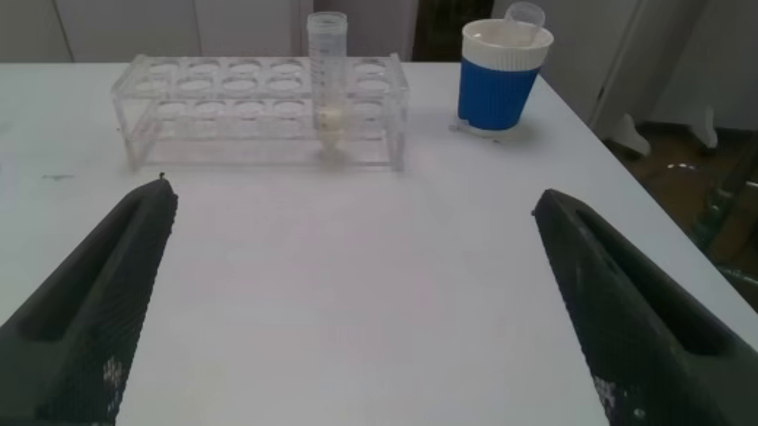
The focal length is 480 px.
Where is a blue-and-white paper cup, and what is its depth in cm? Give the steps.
Pixel: (499, 67)
Opposite edges: (461, 75), (534, 79)
Span in the image = sqrt((534 - 461)**2 + (79 - 75)**2) = 73 px
Actual span ~ 6.3 cm
Depth = focal length * actual span / span in the image = 480 * 6.3 / 73 = 41.4 cm
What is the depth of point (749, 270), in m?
1.234
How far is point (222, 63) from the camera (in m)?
0.428
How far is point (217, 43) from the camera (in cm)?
130.0
